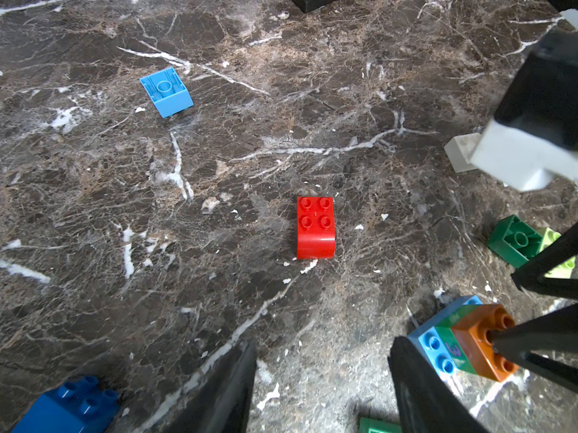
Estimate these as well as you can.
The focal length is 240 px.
1. What is the current distance between the fingertips and the red brick? (Unit: cm) Leave out the unit.
11.4
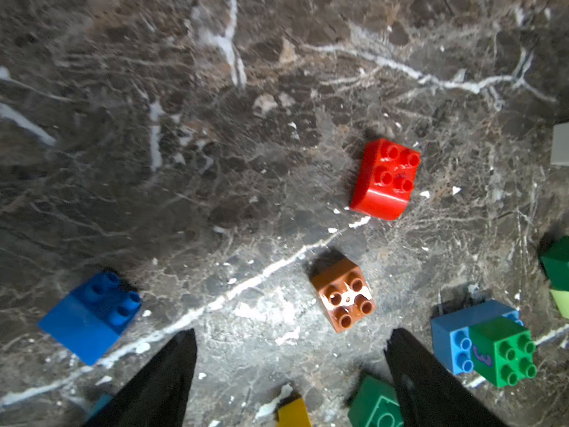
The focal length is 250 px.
2. What is the current distance between the fingertips and the orange brick located at column 343, row 293? (Unit: cm) Leave out the unit.
7.7
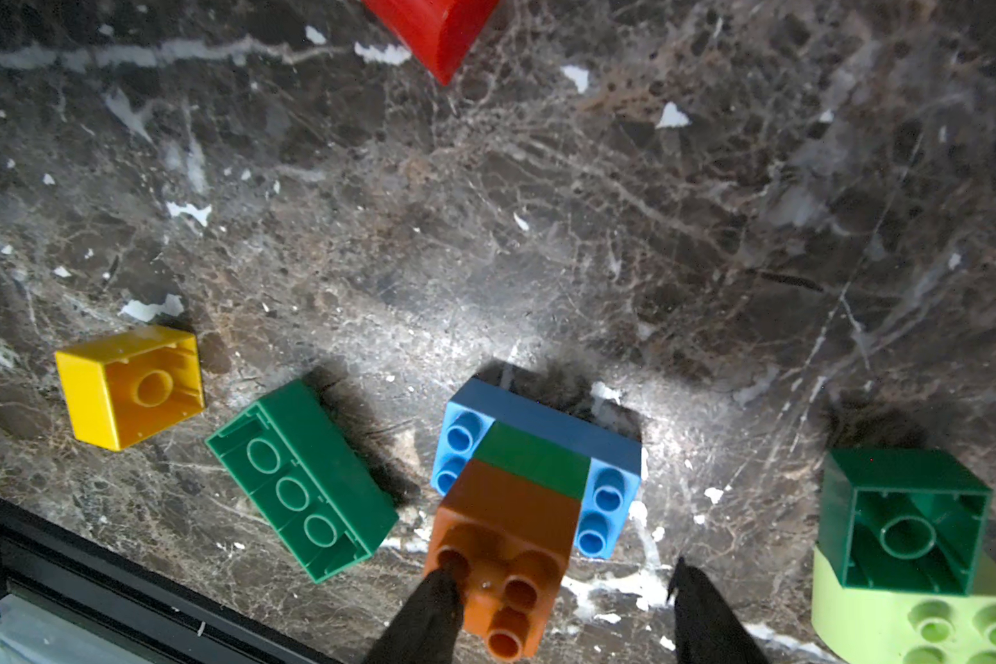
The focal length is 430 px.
3. What is the current distance between the fingertips and the green square brick located at column 904, row 523? (Unit: cm) Leave out the unit.
10.1
